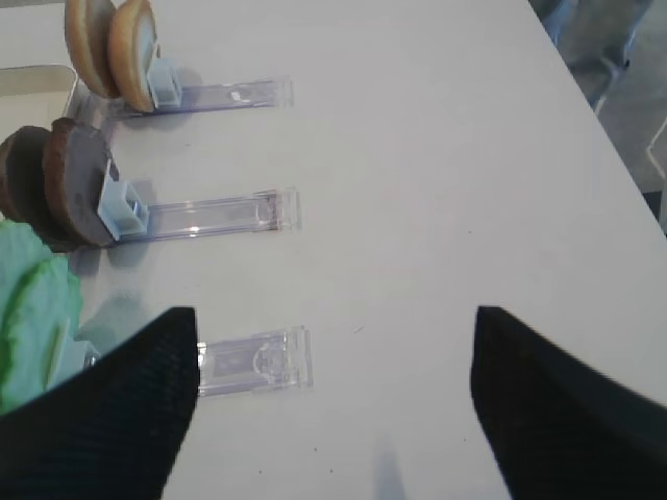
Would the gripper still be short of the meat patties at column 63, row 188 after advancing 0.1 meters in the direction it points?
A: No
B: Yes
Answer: B
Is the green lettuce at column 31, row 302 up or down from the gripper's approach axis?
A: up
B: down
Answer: B
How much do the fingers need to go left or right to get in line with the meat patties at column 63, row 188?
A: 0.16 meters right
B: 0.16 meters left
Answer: B
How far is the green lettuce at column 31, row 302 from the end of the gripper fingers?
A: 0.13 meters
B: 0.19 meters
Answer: B
